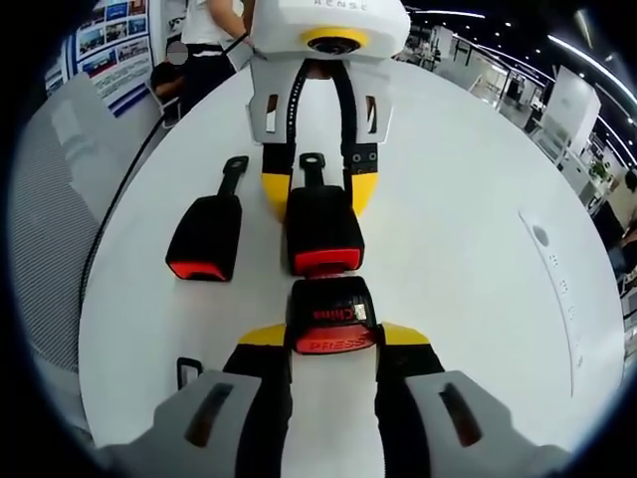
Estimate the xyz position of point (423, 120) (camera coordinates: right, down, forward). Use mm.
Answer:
(195, -235, 347)

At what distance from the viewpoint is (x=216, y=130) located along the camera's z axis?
294 mm

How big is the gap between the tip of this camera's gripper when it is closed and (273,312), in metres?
0.044

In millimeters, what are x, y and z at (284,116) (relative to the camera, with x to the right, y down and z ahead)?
(-29, -82, 123)

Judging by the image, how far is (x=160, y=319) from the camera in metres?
0.121

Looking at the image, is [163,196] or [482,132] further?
[482,132]

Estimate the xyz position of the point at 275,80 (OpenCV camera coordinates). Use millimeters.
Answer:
(-33, -101, 105)

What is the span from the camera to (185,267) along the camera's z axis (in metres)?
0.128

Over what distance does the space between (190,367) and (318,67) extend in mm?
230

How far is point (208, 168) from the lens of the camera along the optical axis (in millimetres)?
229

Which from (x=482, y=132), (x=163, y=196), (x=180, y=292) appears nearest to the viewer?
(x=180, y=292)

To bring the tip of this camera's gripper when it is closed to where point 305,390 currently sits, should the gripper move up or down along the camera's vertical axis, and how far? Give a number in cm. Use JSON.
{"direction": "down", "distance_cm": 3.5}

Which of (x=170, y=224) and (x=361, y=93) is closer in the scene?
(x=361, y=93)

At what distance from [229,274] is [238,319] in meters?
0.033

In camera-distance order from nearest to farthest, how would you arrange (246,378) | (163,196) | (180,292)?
(246,378), (180,292), (163,196)

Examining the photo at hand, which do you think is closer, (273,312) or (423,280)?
(273,312)

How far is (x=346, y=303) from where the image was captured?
0.399 ft

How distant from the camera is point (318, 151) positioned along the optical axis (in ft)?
0.828

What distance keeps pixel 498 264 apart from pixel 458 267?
0.062 meters

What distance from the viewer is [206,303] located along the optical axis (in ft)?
0.444

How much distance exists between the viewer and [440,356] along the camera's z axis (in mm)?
122

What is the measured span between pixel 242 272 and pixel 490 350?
0.716 feet

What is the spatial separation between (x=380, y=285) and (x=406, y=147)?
0.220 m

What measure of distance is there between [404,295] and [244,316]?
11.9 centimetres

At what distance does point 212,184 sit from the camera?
211 millimetres

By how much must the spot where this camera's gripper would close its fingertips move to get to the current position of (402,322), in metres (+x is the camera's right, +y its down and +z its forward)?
(0.051, -0.001, 0.012)

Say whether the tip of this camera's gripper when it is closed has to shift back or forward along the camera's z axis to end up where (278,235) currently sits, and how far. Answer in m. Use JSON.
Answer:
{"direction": "forward", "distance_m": 0.050}
